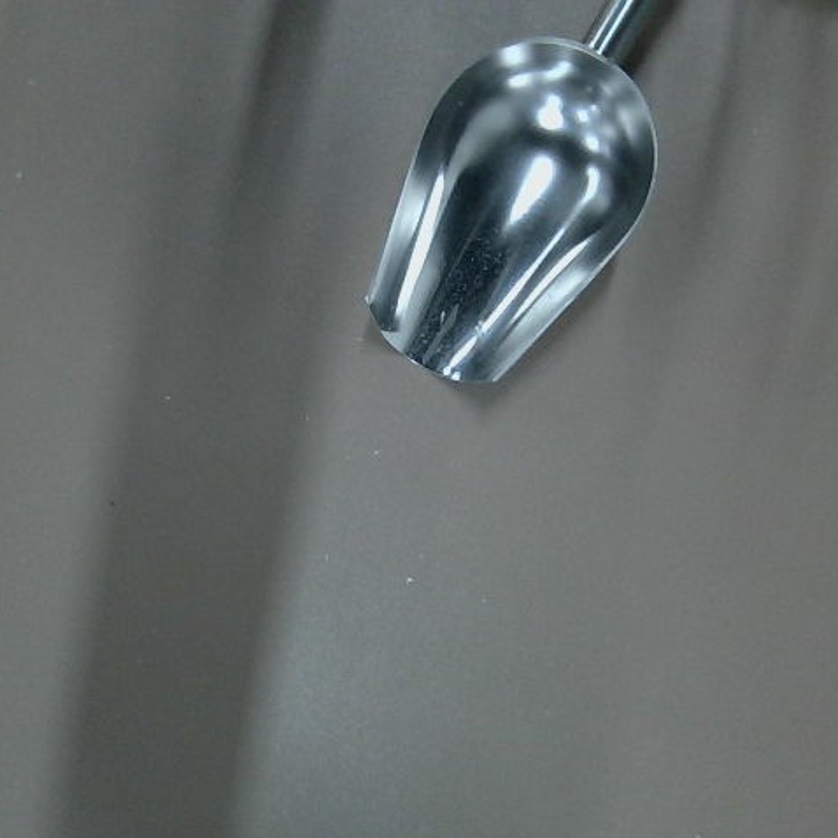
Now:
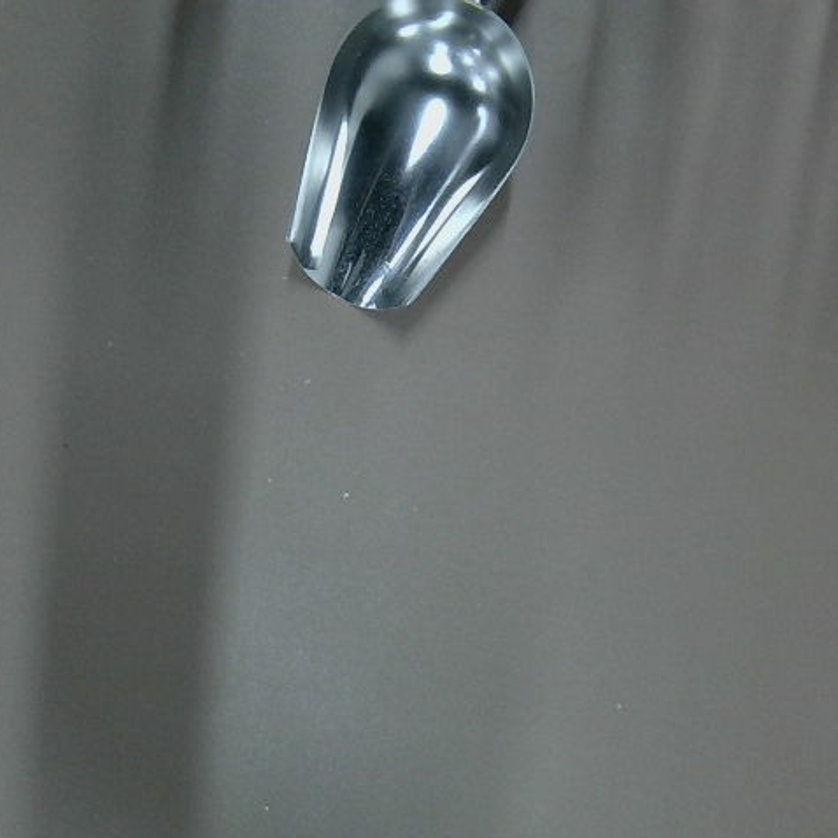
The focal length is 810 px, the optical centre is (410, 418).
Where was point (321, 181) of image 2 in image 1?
[410, 238]
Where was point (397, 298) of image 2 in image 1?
[483, 371]
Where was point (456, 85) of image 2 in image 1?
[567, 141]
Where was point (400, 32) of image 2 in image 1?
[509, 82]
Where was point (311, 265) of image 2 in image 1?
[391, 328]
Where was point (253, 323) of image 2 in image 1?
[322, 385]
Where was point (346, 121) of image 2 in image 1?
[442, 174]
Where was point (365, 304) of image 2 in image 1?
[447, 373]
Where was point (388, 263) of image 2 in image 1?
[475, 331]
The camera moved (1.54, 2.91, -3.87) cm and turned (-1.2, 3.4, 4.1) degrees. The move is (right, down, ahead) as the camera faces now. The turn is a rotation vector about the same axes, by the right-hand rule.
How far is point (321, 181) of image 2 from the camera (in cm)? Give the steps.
In image 1: (410, 238)
Lens distortion: small
With the camera's turn undone = (410, 238) rotated by (1.2, -3.4, -4.1) degrees = (348, 222)
Parallax in y = 222 - 181 = 41 px
Pixels from centre = 222 - 418 = -196 px
Depth = (focal length · move down - pixels from centre · move ahead) / parallax = (810 · 2.91 - (-196) · (-3.87)) / 41 = (2357.1 - 758.52) / 41 = 1598.58 / 41 = 39.0 cm
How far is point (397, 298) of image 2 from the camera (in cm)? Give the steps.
In image 1: (483, 371)
Lens distortion: small
With the camera's turn undone = (483, 371) rotated by (1.2, -3.4, -4.1) degrees = (431, 351)
Parallax in y = 351 - 298 = 53 px
Pixels from centre = 351 - 418 = -67 px
Depth = (focal length · move down - pixels from centre · move ahead) / parallax = (810 · 2.91 - (-67) · (-3.87)) / 53 = (2357.1 - 259.29) / 53 = 2097.81 / 53 = 39.6 cm
